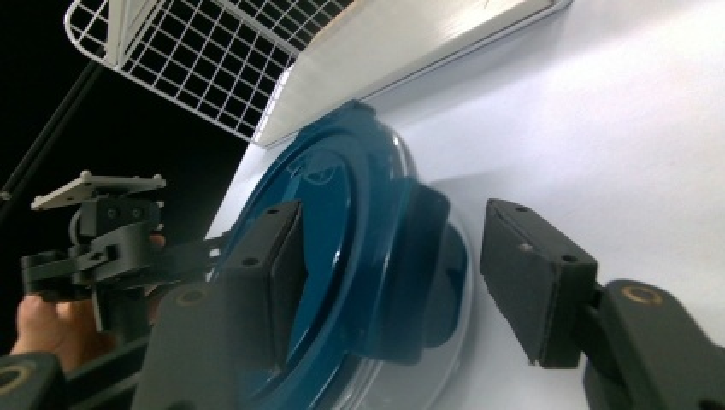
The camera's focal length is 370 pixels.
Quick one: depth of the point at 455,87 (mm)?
~221 millimetres
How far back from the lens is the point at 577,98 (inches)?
~6.0 inches
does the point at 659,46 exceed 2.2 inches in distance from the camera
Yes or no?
yes
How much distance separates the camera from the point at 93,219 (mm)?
~266 millimetres
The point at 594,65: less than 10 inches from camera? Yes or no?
yes
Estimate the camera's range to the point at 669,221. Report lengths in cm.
~10.9 centimetres
